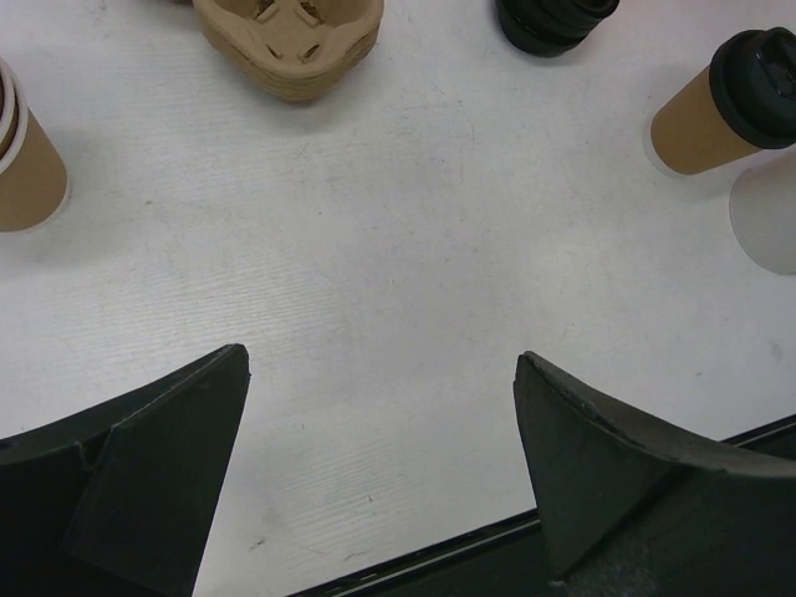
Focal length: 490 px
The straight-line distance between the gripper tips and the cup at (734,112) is 33.9 cm.
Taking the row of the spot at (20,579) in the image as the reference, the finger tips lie above it.
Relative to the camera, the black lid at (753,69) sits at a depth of 32.6 cm.
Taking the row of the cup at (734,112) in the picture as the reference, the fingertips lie below it.
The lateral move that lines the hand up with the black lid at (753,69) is 24.2 cm right.
